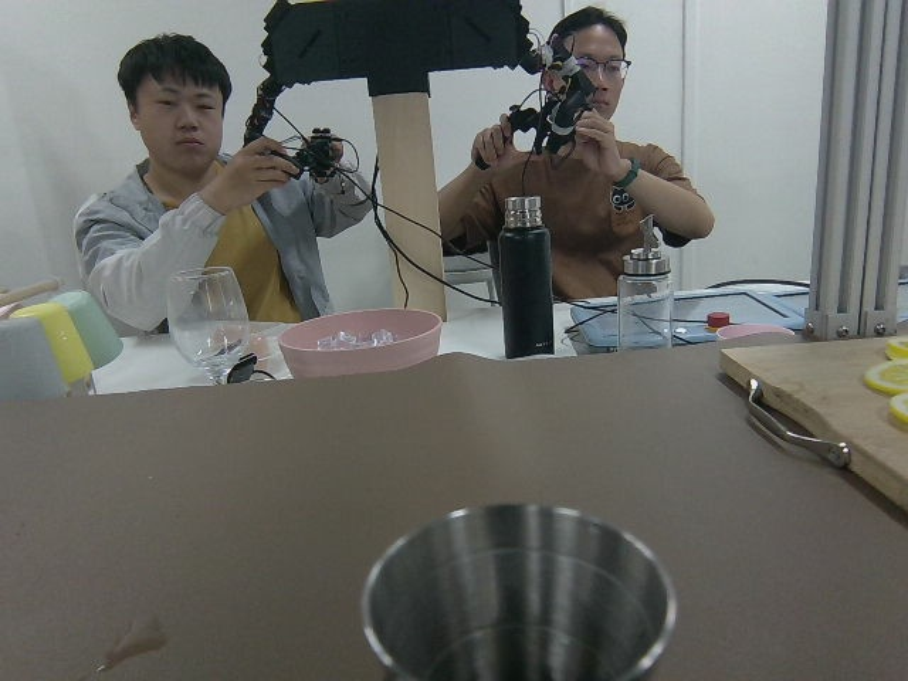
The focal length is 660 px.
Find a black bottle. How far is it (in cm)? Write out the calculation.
Position in the image: (525, 241)
Edge pixels: (500, 278), (551, 276)
Size in the image = sqrt((551 - 500)**2 + (278 - 276)**2) = 51 px
True size ~ 7.0 cm
Depth = focal length * true size / size in the image = 660 * 7.0 / 51 = 90.6 cm
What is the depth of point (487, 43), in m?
1.076
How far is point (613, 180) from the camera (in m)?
1.394
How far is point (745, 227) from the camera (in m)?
2.506
